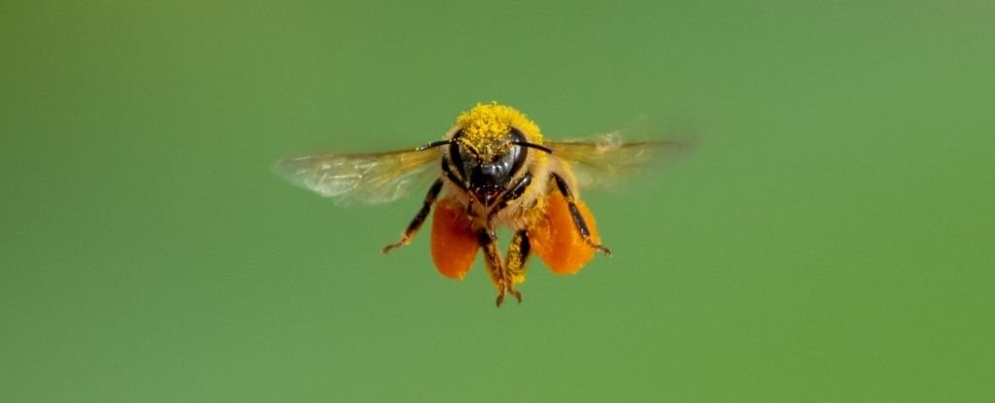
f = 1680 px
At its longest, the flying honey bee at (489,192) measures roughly 0.02m.
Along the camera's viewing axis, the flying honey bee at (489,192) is 0.07m out.
